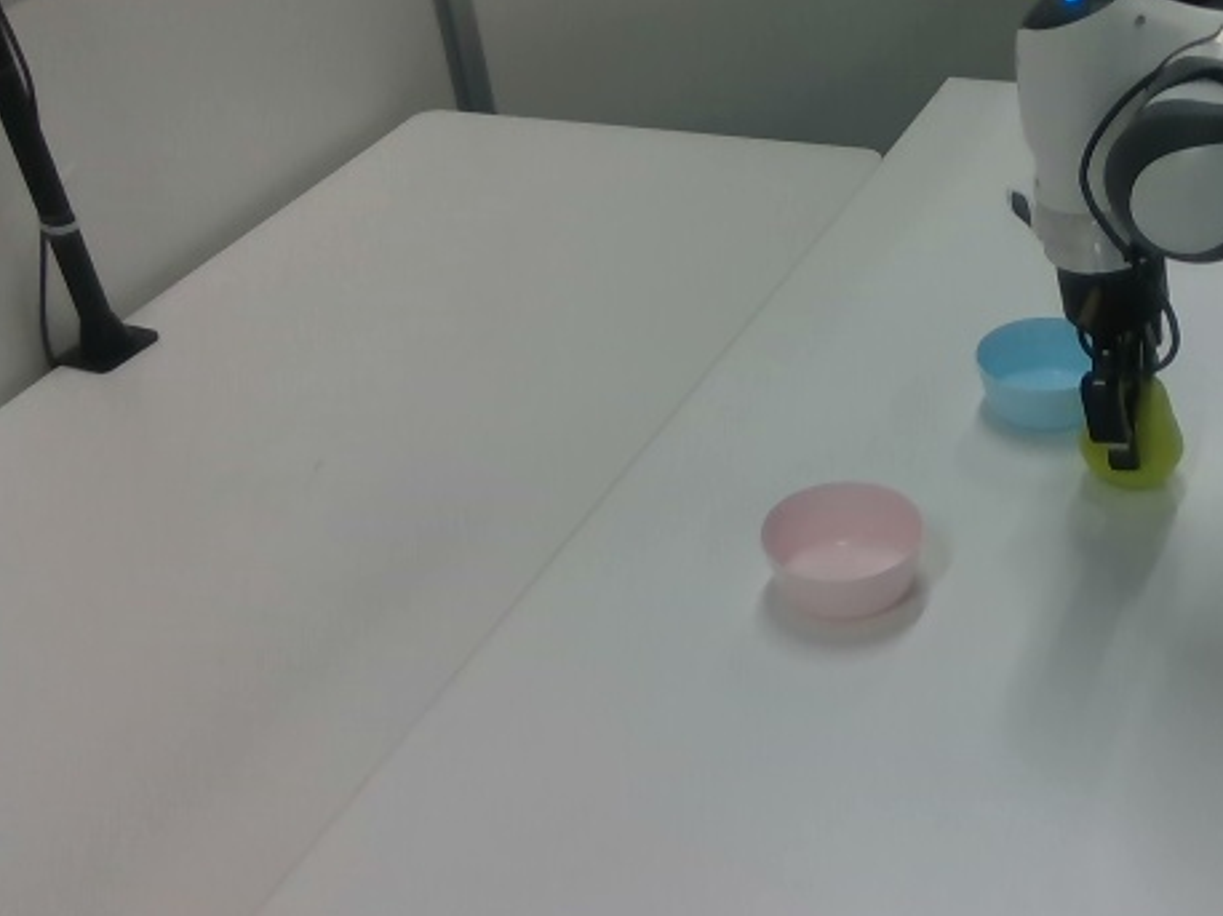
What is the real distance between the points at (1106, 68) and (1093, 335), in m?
0.201
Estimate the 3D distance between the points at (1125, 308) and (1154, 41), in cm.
18.9
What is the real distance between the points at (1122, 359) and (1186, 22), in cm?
23.9
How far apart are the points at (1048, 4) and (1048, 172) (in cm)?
10.6
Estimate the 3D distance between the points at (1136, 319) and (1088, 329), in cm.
3.4
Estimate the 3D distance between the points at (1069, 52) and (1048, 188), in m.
0.102
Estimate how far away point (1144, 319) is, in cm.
111.7
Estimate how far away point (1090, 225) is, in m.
1.061
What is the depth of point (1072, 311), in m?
1.131
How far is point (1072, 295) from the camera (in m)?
1.120
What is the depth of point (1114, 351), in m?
1.130
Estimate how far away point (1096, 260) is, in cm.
107.8
